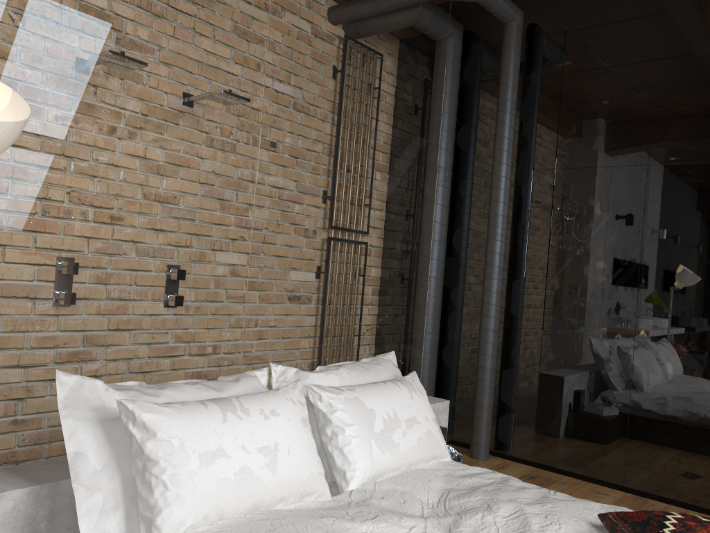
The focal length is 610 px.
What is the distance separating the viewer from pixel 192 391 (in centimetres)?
206

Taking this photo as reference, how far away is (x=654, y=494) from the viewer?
3664 millimetres

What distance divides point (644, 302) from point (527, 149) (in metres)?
1.31

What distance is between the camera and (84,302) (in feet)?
6.82

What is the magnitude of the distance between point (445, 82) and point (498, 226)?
1159 mm

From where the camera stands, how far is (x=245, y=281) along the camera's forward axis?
261cm

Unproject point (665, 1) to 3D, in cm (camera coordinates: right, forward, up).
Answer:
(191, 379, 163)

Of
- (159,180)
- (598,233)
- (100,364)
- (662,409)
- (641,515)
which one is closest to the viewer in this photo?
(641,515)

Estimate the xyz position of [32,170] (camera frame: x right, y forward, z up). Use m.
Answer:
(-1.01, 1.93, 0.30)

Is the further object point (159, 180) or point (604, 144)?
point (604, 144)

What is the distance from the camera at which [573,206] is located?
13.4 feet

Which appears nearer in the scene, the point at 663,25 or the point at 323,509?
the point at 323,509

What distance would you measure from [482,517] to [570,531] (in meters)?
0.28

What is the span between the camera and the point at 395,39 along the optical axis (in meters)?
3.32

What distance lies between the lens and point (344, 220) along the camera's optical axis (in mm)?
3081

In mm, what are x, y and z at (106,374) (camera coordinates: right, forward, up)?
(-870, 2152, -377)

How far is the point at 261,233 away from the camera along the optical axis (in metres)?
2.66

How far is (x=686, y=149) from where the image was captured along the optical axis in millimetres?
3671

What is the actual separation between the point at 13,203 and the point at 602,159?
3.41 m

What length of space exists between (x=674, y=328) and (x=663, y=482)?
2.99 feet

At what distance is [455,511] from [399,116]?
2098 millimetres

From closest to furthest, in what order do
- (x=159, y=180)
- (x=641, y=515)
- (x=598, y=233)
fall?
(x=641, y=515) → (x=159, y=180) → (x=598, y=233)
